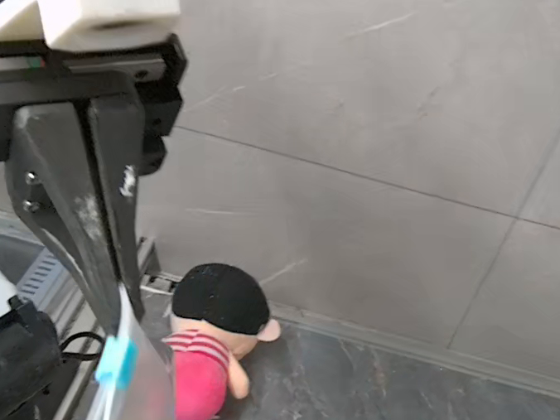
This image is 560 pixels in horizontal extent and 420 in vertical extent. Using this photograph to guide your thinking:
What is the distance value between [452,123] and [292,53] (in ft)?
0.641

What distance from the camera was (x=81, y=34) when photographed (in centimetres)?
14.8

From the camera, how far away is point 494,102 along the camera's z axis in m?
0.620

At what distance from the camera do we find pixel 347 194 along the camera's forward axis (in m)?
0.703

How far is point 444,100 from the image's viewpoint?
2.056 feet

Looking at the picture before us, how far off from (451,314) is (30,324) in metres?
0.542

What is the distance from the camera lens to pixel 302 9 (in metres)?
0.601

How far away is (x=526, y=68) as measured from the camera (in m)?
0.597

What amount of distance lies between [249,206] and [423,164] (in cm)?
22.5

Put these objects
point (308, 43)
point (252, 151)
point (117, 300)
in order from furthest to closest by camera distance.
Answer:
point (252, 151) > point (308, 43) > point (117, 300)

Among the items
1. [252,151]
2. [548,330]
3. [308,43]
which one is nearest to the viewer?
[308,43]

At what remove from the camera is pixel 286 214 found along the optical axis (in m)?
0.731

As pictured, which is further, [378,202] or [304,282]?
[304,282]

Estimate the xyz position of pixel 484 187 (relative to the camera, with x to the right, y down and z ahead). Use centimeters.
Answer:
(24.0, -2.4, 67.2)

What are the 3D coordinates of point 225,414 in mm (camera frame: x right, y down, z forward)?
(-60, 203, 590)

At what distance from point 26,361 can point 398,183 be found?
1.475 ft

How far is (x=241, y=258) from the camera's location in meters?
0.777

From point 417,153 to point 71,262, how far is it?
20.10 inches

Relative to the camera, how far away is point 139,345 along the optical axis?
182 millimetres

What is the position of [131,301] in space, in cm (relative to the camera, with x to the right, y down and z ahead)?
(-5.5, 3.1, 20.1)

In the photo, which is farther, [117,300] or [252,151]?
[252,151]

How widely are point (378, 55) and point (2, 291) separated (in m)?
0.434

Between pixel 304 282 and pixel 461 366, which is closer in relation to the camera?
pixel 461 366
